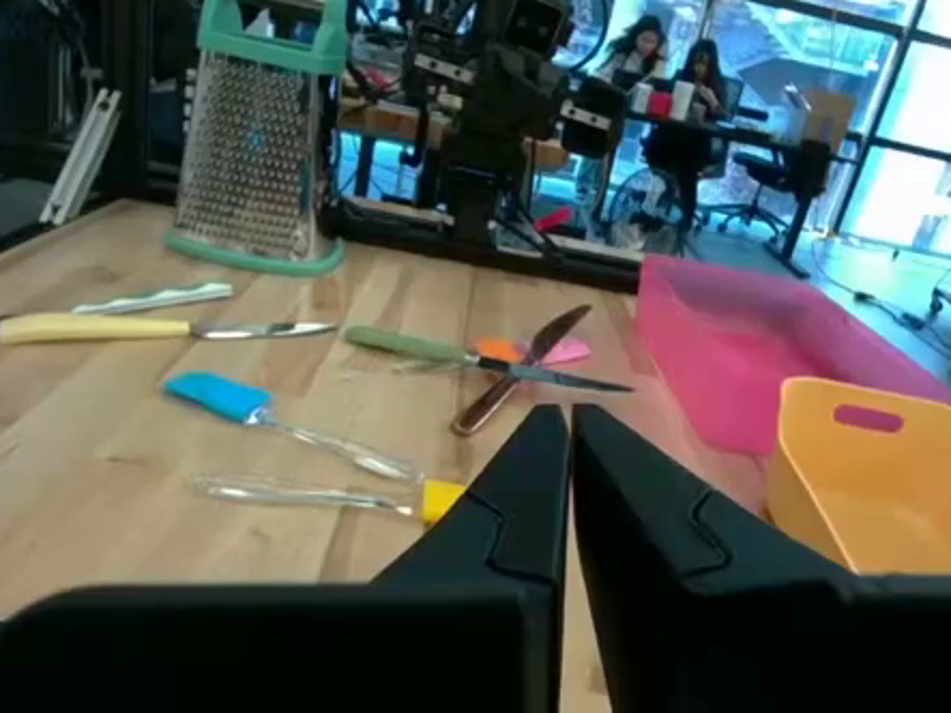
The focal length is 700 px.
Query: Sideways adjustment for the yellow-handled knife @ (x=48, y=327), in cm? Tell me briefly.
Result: Best guess: 30.4 centimeters left.
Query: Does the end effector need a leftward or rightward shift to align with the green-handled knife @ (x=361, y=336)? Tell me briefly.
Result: I'd say left.
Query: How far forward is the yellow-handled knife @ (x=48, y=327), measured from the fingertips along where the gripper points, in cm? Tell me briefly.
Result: Close to 31.2 centimeters.
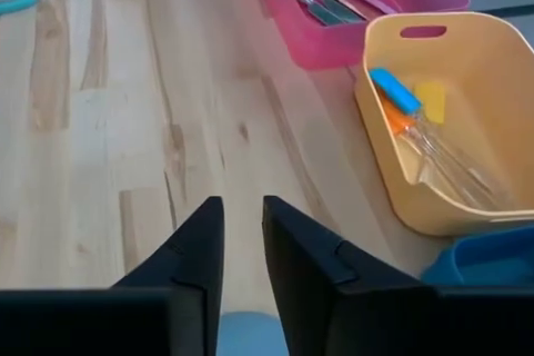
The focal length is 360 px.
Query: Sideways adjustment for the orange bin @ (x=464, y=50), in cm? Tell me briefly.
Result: Best guess: 24.4 centimeters right.
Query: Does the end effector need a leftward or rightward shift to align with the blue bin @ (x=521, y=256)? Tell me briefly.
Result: I'd say right.
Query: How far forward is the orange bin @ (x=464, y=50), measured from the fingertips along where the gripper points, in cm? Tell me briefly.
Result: Close to 28.4 centimeters.
